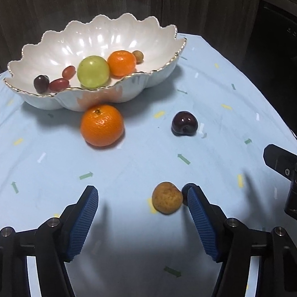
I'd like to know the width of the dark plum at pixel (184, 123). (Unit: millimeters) Just about 30 millimeters.
